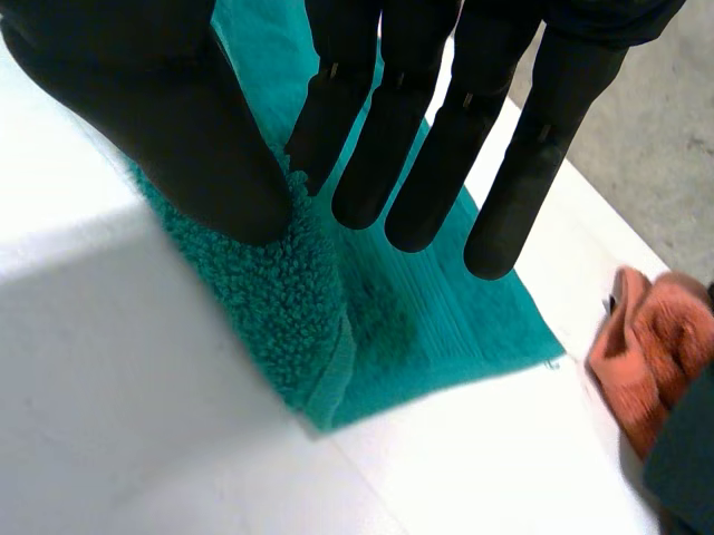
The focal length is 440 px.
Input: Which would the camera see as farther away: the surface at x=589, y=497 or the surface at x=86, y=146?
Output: The surface at x=589, y=497.
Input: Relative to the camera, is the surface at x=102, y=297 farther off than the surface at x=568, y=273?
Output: No.
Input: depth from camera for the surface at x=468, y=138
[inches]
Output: 5.0 inches.
